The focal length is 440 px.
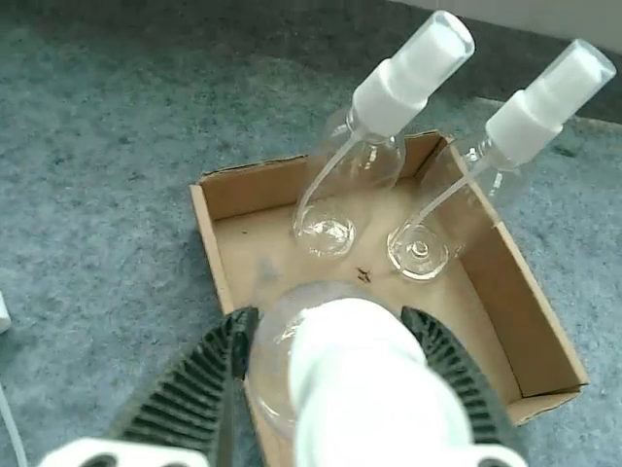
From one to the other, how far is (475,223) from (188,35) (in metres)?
0.241

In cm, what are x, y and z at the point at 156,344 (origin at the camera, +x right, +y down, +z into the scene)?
(-8.2, 5.5, 21.8)

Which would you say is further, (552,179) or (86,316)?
(552,179)

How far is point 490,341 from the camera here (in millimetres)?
247

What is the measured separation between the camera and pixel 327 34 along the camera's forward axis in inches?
13.37

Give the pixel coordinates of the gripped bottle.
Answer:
(330, 374)

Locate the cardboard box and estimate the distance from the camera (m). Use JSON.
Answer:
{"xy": [209, 243], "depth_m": 0.202}

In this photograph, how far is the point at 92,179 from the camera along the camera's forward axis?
0.251 m

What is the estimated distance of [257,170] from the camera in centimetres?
22.7

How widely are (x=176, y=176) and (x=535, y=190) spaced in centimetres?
24.0

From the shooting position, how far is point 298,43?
0.330 meters

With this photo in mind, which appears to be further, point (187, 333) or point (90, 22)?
point (90, 22)

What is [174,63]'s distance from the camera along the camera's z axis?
0.983 ft

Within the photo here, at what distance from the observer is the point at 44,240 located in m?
0.231

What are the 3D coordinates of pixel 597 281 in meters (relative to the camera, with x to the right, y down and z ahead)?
(0.177, 0.031, 0.283)

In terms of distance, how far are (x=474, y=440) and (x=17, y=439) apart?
203 mm

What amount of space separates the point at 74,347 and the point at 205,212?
90 mm

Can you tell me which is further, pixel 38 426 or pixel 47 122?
pixel 47 122

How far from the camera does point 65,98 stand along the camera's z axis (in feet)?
0.893
